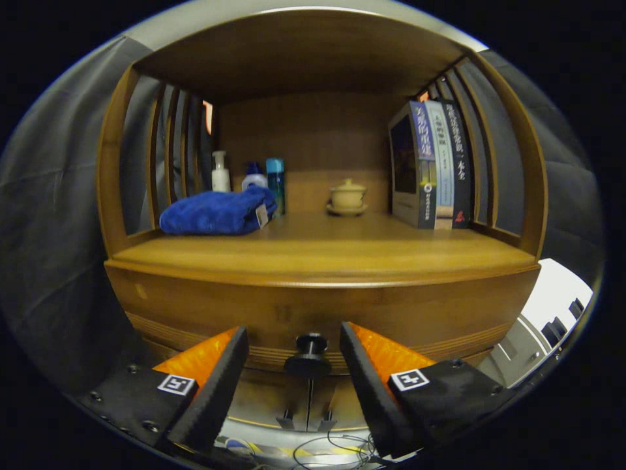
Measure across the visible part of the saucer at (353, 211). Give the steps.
Actual size ~ 7.3 cm
Edge pixels: (327, 209), (364, 210)
Apparent size = sqrt((364 - 327)**2 + (210 - 209)**2) = 37 px
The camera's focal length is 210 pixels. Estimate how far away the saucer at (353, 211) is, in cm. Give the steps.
Depth = focal length * actual size / apparent size = 210 * 7.3 / 37 = 41.4 cm
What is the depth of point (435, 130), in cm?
24.0
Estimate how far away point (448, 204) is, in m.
0.275
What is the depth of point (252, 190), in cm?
37.6
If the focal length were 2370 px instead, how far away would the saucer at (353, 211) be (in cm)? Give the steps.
Depth = focal length * actual size / apparent size = 2370 * 7.3 / 37 = 467.6 cm
